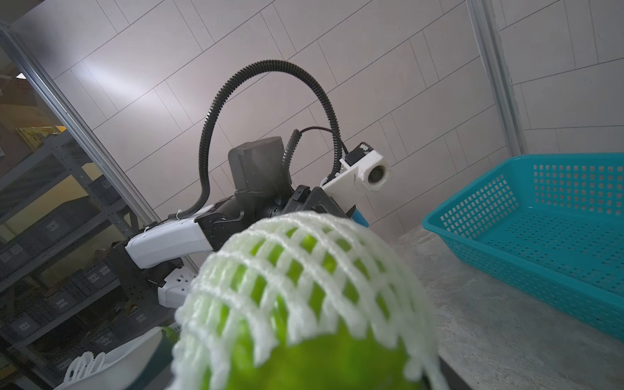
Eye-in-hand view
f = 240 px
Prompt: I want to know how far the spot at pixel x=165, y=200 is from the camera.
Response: It's about 27.9 inches away.

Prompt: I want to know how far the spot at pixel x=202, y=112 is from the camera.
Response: It's about 26.2 inches away.

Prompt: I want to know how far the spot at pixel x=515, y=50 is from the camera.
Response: It's about 24.0 inches away.

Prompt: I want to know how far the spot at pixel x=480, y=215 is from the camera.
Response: It's about 20.5 inches away.

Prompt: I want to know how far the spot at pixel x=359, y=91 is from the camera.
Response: It's about 26.7 inches away.

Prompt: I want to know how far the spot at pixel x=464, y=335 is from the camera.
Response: It's about 14.7 inches away.

